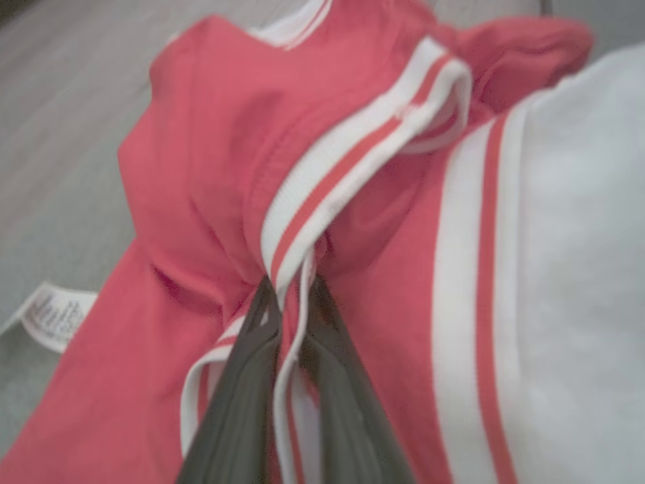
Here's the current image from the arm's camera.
I'd like the distance from the camera to the surface at (31, 195). about 26.2 in
What's the distance from my viewpoint to the surface at (79, 110)? about 32.0 in
how far away is the surface at (48, 320) from the camera in this shot about 4.8 in
